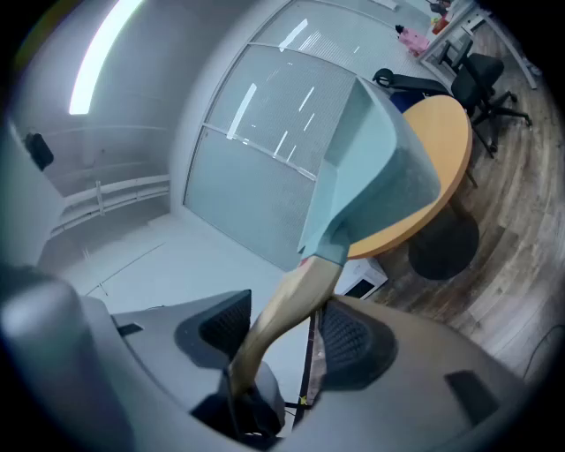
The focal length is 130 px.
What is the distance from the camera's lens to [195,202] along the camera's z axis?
4.915ft

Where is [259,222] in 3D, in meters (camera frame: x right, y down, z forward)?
(-0.260, -0.016, 1.420)

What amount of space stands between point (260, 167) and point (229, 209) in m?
0.584

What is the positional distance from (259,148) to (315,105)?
2.131ft

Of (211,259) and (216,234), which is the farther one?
(216,234)

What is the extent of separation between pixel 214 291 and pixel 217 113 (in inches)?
71.38

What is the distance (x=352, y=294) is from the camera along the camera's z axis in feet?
3.433

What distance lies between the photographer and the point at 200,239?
1525 mm

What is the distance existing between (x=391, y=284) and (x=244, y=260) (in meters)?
1.529

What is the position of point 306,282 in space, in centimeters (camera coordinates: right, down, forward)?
(1.5, 3.8, 8.1)

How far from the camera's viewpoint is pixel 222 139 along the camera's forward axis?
3.871 ft

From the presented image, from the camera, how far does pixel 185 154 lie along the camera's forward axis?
1286 millimetres

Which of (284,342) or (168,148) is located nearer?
(284,342)

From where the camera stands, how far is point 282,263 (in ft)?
5.076

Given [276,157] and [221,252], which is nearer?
[276,157]

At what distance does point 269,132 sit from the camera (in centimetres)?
108.7

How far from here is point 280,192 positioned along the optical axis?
1264 millimetres

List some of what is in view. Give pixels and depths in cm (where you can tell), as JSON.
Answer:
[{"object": "pan", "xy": [371, 177]}, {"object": "handle", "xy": [291, 305], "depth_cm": 7.7}]
